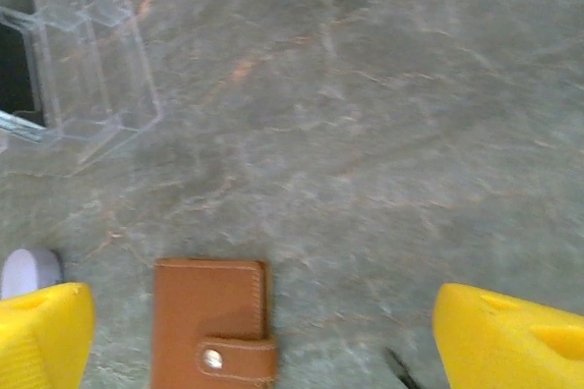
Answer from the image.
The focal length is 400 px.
Input: Camera distance of the card holder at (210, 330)? Use a full sentence.
Output: From where the picture was taken, the card holder is about 22.5 centimetres away.
Input: Where does the card holder sit laterally compared with the fingertips? Use a full sentence.
Output: For the fingers to line up with the card holder, the hand should shift 3.0 centimetres left.
Input: How far above or below the gripper's pointing line is the card holder in the wrist camera image? Use a full sentence.
Output: In the wrist view, the vertical jog that puts the tool tip in line with the card holder is 11.6 centimetres down.
